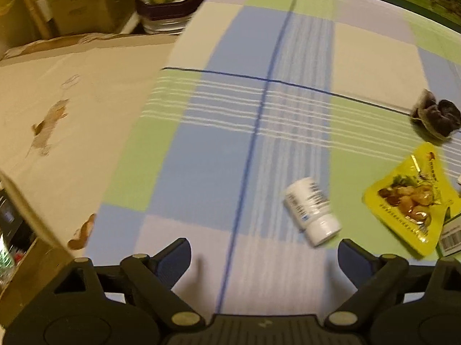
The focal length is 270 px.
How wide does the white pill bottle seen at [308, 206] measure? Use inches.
I'd estimate 1.1 inches.

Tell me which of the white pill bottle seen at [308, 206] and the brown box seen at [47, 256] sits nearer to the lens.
The white pill bottle.

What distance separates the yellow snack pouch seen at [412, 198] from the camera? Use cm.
I'd estimate 21.0 centimeters.

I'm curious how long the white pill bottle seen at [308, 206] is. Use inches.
1.9 inches end to end.

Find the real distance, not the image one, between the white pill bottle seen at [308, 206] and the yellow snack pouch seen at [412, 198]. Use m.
0.100 meters

